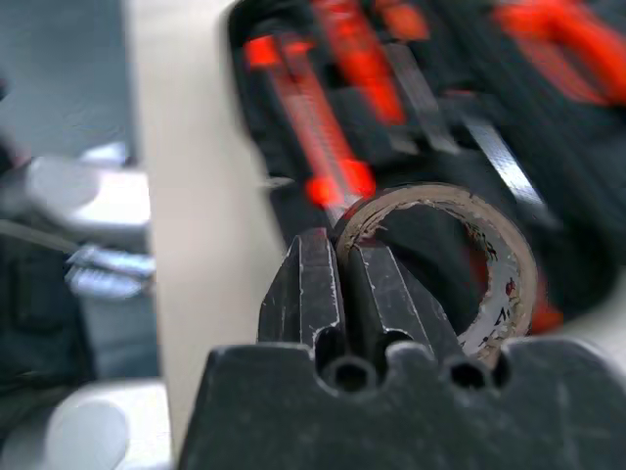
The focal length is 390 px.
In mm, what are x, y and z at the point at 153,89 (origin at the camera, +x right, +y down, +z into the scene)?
(-103, -92, 251)

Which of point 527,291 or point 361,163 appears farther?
point 361,163

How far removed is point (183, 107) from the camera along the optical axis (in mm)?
243

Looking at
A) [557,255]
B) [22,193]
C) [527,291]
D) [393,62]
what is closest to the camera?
[527,291]

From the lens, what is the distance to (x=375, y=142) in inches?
7.92

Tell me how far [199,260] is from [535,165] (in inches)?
6.92

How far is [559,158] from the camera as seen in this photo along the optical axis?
18.5cm

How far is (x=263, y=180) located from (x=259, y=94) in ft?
0.156

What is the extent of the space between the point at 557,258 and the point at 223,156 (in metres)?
0.181

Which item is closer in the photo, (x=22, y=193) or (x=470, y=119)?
(x=470, y=119)

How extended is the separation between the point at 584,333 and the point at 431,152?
0.344ft

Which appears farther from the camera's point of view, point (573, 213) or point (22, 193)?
point (22, 193)

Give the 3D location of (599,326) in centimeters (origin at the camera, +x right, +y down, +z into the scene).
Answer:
(12.3, 4.1, 16.6)

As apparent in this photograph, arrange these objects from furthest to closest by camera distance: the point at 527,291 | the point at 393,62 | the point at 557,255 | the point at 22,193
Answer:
the point at 22,193 → the point at 393,62 → the point at 557,255 → the point at 527,291

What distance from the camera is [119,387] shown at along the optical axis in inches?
12.56

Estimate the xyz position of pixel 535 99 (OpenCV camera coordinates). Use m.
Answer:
(0.114, -0.068, 0.198)

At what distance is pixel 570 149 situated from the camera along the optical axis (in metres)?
0.186

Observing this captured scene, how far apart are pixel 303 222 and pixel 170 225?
79 millimetres

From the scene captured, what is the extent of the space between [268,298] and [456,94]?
0.584 ft

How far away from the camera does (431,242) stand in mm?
176

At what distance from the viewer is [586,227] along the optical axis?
0.581 ft

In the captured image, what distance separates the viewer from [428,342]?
64 mm

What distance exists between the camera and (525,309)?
0.108 meters
